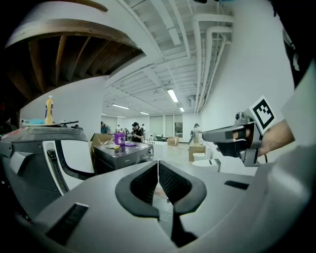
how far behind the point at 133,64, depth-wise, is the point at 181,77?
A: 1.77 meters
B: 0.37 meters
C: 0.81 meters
C
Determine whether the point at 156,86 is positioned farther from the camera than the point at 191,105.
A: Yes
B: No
B
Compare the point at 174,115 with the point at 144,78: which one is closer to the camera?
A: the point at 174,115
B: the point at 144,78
B
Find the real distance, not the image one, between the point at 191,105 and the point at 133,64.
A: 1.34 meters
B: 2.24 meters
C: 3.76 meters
C
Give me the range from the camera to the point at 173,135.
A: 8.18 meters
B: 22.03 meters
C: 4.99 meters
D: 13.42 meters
C
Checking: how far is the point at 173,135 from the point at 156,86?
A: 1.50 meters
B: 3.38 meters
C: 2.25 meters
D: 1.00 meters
B
